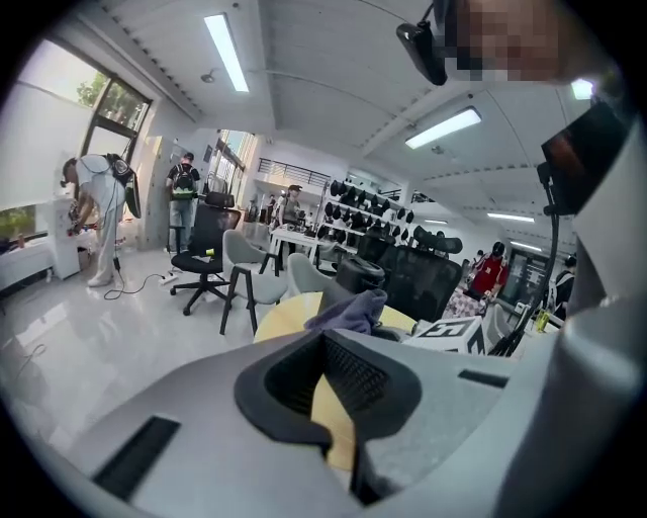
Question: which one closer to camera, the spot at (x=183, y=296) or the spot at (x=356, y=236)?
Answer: The spot at (x=183, y=296).

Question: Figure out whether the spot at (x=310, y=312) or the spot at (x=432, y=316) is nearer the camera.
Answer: The spot at (x=310, y=312).

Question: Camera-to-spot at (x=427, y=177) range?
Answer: 3.27 m.

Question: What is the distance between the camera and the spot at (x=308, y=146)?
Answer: 2.97 m.

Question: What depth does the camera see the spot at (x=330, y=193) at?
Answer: 2.80 m.

